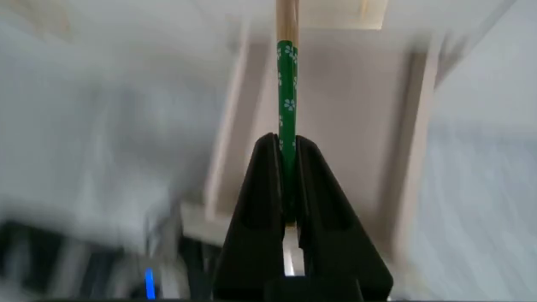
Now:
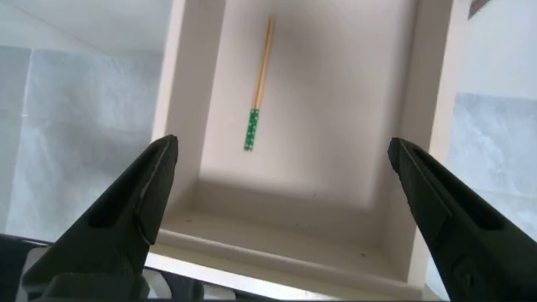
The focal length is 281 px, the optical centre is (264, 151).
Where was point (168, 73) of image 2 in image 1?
[234, 96]
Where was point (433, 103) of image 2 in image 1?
[415, 123]
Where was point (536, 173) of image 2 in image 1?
[532, 191]
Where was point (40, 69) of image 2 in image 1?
[114, 87]
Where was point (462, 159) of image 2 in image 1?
[464, 175]
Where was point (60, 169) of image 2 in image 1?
[122, 168]
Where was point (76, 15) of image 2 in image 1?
[162, 52]
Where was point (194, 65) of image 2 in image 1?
[249, 91]
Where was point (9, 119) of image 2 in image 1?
[88, 125]
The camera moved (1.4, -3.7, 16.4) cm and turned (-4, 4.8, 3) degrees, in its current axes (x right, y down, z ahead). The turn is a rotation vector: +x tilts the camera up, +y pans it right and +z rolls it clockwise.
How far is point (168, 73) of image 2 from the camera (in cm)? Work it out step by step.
Same point in image 1: (234, 96)
Lens distortion: small
Corrected for the turn = (234, 96) rotated by (4, -4.8, -3) degrees = (206, 77)
Shift in x = 206 - 168 = 38 px
Pixels from centre = 206 - 264 = -58 px
Depth = (focal length * move right - pixels from centre * move ahead) / shift = (281 * 1.4 - (-58) * 16.4) / 38 = (393.4 - (-951.2)) / 38 = 1344.6 / 38 = 35.4 cm
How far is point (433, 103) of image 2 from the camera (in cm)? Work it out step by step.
Same point in image 1: (415, 123)
Lens distortion: small
Corrected for the turn = (415, 123) rotated by (4, -4.8, -3) degrees = (385, 97)
Shift in x = 385 - 433 = -48 px
Pixels from centre = 385 - 264 = 121 px
Depth = (focal length * move right - pixels from centre * move ahead) / shift = (281 * 1.4 - 121 * 16.4) / (-48) = (393.4 - 1984.4) / (-48) = -1591 / (-48) = 33.1 cm
